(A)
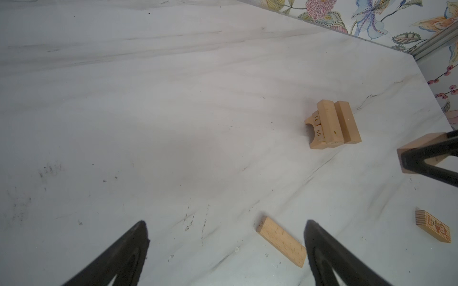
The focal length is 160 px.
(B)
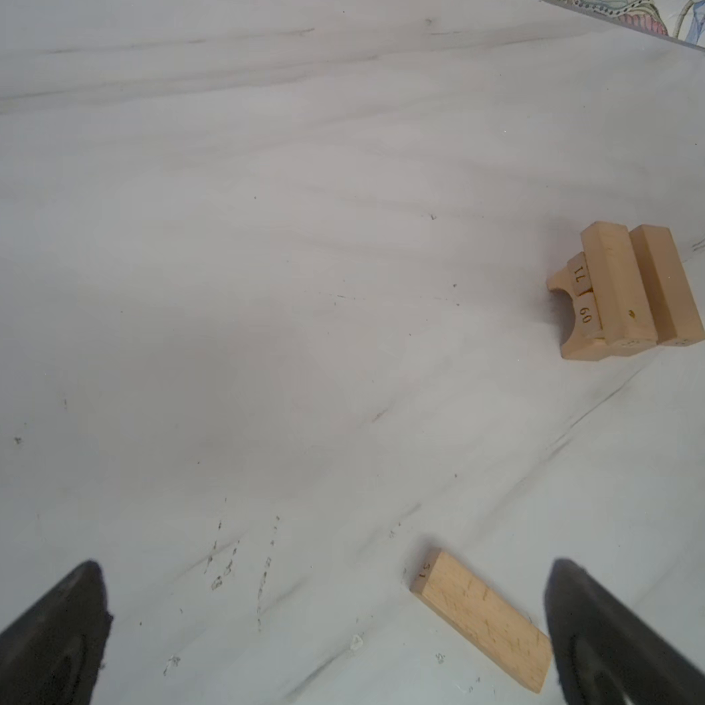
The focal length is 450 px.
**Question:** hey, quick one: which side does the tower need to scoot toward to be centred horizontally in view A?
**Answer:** left

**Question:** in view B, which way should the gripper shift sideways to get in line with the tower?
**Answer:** right

